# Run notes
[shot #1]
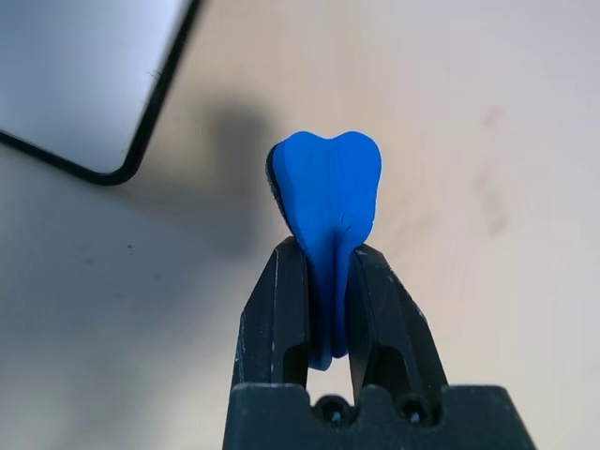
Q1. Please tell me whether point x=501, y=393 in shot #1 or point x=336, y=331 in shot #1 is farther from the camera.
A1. Point x=336, y=331 in shot #1 is further away.

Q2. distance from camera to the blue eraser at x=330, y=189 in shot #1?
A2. 0.108 meters or so.

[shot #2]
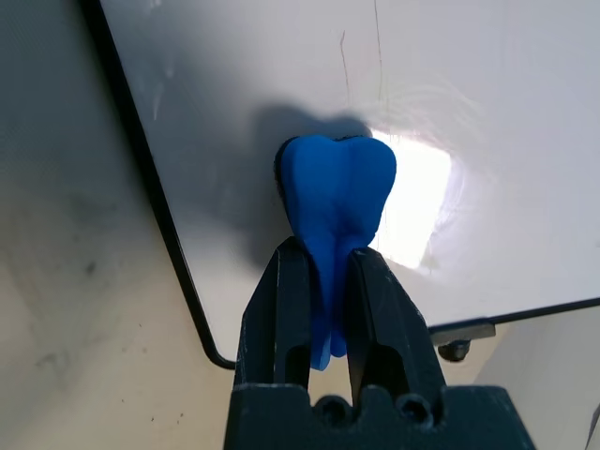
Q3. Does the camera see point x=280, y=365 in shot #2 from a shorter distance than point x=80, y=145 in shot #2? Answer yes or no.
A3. yes

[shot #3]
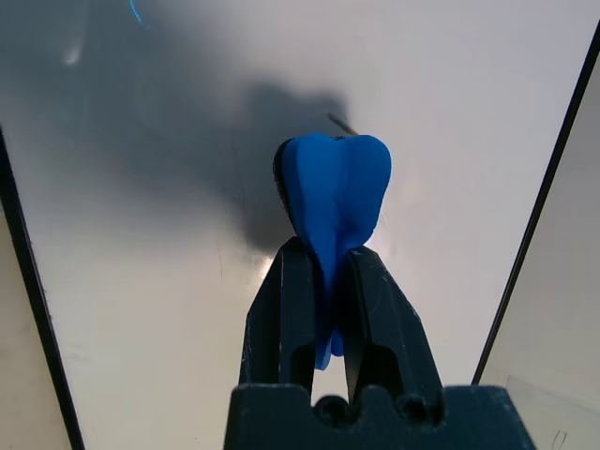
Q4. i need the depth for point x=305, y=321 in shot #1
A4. It's 0.082 meters away.

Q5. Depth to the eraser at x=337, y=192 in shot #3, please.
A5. It's roughly 0.110 meters from the lens.

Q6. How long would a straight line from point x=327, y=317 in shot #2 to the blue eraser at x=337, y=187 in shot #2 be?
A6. Close to 0.039 meters.

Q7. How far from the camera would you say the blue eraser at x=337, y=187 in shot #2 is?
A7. It's roughly 0.109 meters from the lens.

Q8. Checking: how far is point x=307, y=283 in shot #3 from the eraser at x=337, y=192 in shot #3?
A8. I'd say 0.031 meters.

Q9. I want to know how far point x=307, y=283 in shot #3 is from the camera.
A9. Close to 0.093 meters.

